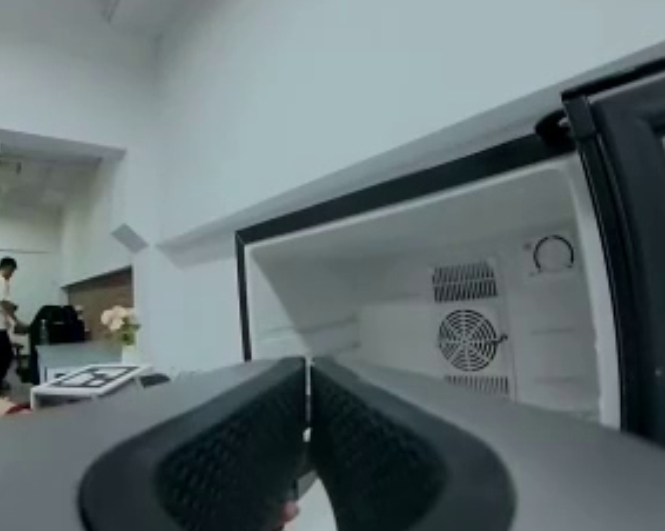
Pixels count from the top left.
Query: which of point column 62, row 170 and point column 158, row 85 does the camera see from farther away
Result: Seen from the camera, of point column 62, row 170 and point column 158, row 85 the further one is point column 62, row 170.
Query: Does point column 247, row 3 appear closer to the camera than point column 325, row 48 in this picture? (yes/no)
Result: No.
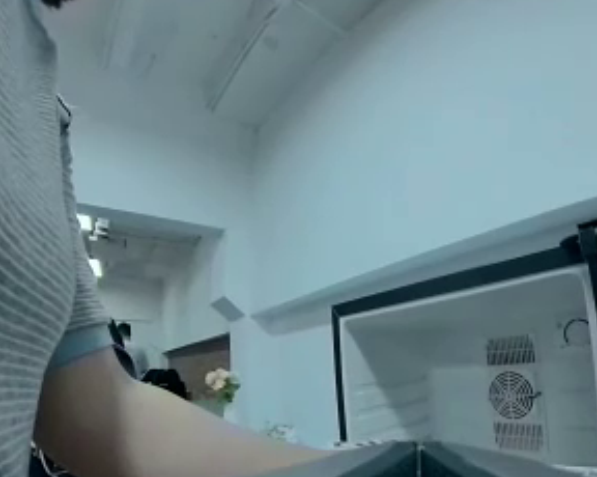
Query: which of point column 206, row 347 and point column 216, row 256 does the camera see from farther away
Result: Seen from the camera, of point column 206, row 347 and point column 216, row 256 the further one is point column 206, row 347.
Query: Does point column 357, row 334 appear closer to the camera than point column 204, row 135 in this picture? (yes/no)
Result: Yes.
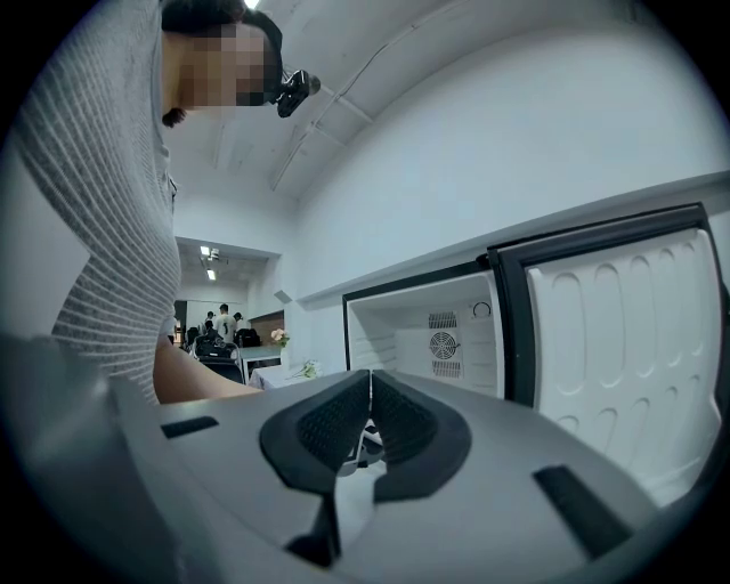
Query: which of point column 375, row 216 and point column 318, row 183 does the camera see from farther away
Result: Seen from the camera, of point column 375, row 216 and point column 318, row 183 the further one is point column 318, row 183.
Query: Does point column 348, row 203 appear closer to the camera than point column 241, row 170 in this picture? (yes/no)
Result: Yes.
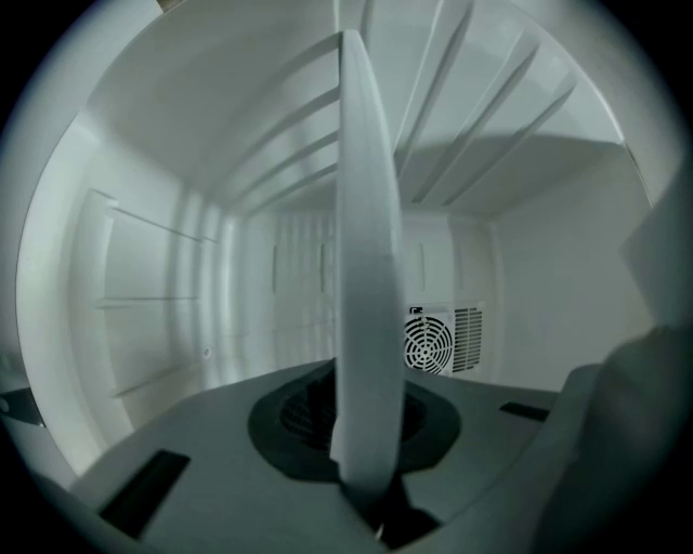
Query: Does point column 288, row 337 appear closer to the camera than point column 297, row 185 in this picture? (yes/no)
Result: No.
